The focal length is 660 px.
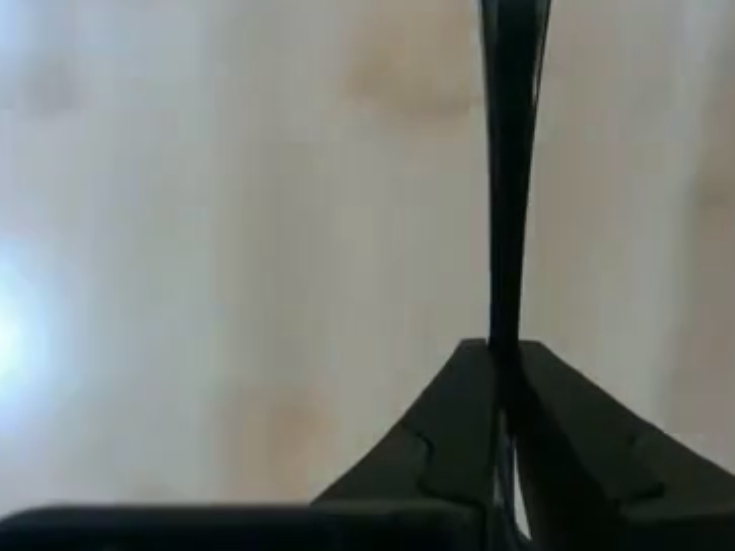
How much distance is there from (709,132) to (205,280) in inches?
5.86

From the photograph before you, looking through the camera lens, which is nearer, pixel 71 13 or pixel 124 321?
pixel 71 13

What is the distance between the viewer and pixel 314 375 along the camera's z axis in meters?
0.20

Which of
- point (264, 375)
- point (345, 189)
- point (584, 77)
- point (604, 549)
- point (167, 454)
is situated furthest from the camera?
point (167, 454)

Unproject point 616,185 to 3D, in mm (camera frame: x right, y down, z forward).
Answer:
(62, -23, 157)

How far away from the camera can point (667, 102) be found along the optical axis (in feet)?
0.48

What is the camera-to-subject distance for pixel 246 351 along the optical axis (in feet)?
0.69

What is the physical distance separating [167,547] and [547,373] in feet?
0.21

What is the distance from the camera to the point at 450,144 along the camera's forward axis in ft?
0.56

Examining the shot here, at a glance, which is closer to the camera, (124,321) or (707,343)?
(707,343)

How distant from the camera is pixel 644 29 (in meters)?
0.14

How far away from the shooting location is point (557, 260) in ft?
0.55

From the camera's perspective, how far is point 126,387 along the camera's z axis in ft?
0.77

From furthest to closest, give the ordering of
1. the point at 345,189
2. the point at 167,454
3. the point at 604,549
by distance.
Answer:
the point at 167,454
the point at 345,189
the point at 604,549

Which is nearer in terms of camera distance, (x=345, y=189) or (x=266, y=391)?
(x=345, y=189)

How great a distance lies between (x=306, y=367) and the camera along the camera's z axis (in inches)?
8.09

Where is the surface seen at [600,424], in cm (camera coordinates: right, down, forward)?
(2.6, 1.7, 7.2)

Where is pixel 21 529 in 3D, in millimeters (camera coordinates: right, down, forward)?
(-18, 13, 37)

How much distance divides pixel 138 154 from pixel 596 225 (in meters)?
0.14

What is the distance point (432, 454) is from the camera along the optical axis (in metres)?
0.07

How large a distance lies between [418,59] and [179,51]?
0.230 ft

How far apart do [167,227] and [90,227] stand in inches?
1.12

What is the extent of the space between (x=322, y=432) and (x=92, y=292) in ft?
0.29
